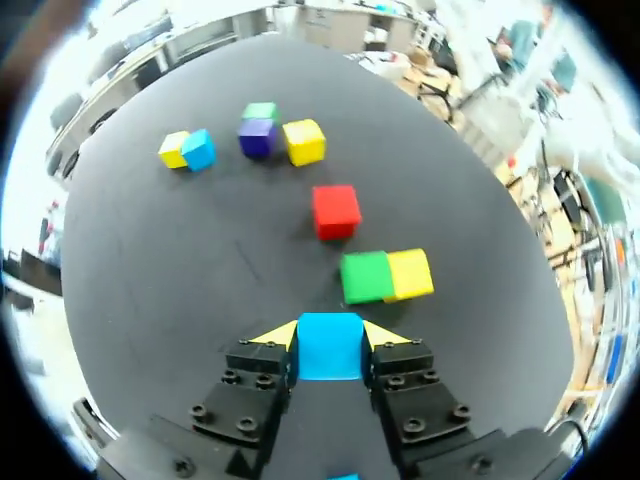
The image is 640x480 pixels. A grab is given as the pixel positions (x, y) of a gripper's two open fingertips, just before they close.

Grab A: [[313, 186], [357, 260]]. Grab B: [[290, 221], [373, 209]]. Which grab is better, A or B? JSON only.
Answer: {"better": "B", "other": "blocked"}

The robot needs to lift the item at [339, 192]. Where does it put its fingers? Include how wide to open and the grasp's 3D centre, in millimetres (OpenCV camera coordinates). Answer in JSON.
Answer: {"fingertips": [[301, 220], [364, 216]], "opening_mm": 53, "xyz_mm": [3, -22, 174]}

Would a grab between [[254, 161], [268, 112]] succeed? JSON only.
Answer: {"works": true}

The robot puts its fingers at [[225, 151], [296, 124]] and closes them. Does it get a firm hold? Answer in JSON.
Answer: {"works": true}

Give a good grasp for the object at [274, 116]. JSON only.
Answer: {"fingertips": [[236, 136], [286, 132]]}

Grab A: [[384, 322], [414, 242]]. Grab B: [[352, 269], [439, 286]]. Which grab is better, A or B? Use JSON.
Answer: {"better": "A", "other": "finger_hits_object"}

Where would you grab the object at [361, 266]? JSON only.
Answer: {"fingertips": [[376, 247], [385, 314]]}

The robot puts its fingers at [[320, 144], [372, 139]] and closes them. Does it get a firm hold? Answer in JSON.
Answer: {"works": false, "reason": "finger_hits_object"}

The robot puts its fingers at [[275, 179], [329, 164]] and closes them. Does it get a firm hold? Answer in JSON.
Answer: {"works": false, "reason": "slips"}

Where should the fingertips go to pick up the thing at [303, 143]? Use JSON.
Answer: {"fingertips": [[277, 154], [328, 142]]}

